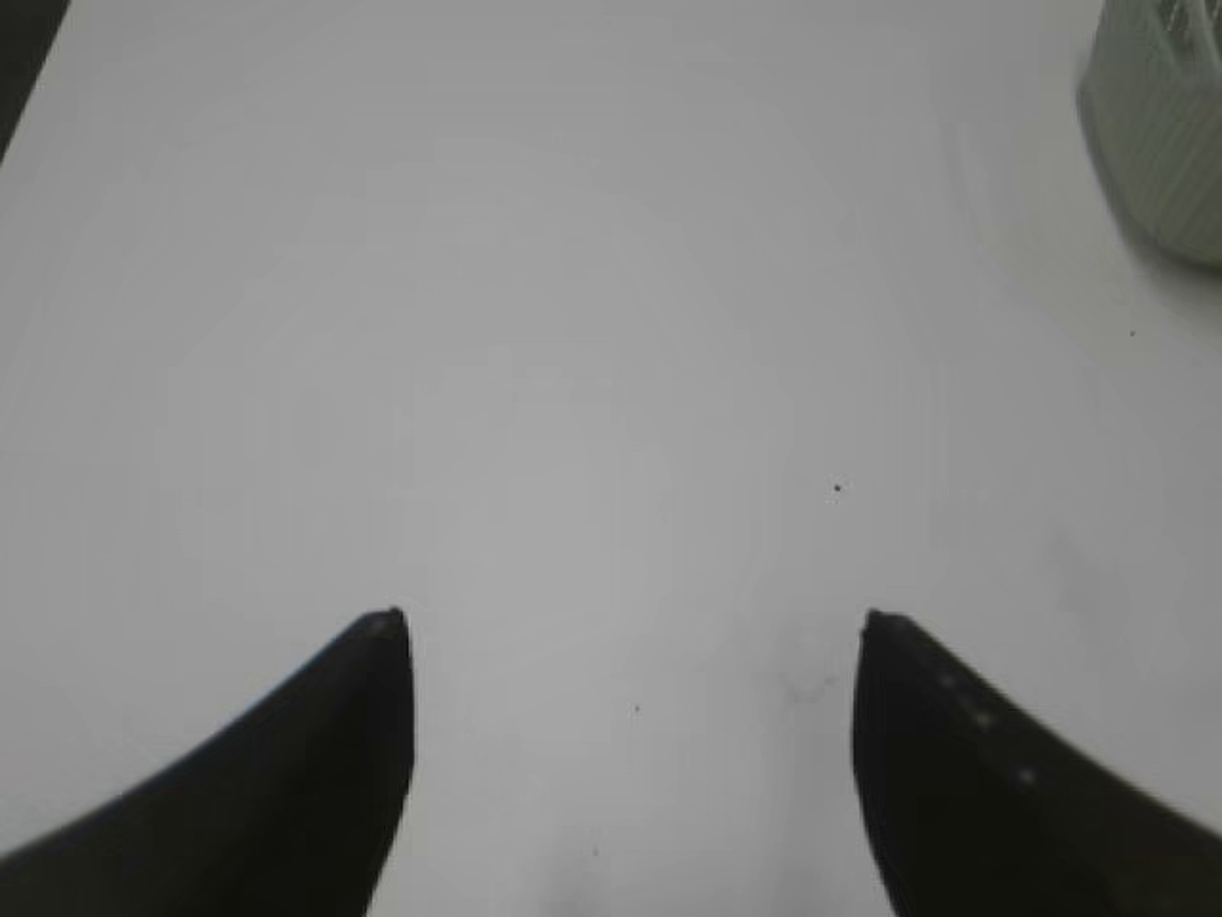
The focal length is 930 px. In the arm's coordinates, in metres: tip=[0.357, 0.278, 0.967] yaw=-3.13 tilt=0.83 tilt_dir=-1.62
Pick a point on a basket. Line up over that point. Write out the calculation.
Basket: pixel (1167, 136)
Going straight down, the gripper lands at: (578, 821)
Gap right in the picture ≈ 0.218 m
Gap up in the picture ≈ 0.246 m
Picture right, in the arm's axes = (cos(yaw), sin(yaw)) = (cos(-3.13), sin(-3.13)) = (-1.000, -0.012)
Picture up, in the arm's axes = (-sin(yaw), cos(yaw)) = (0.012, -1.000)
Move = gap right × picture right + gap up × picture up = 0.218 × (-1.000, -0.012) + 0.246 × (0.012, -1.000) = (-0.215, -0.249) m
New position = tip + move = (0.357, 0.278) + (-0.215, -0.249) = (0.142, 0.029) m
Distance to move = √((-0.215)² + (-0.249)²) = 0.329 m
Lined up to begin with (within 0.02 m)? 0.329 ≥ 0.02, so no
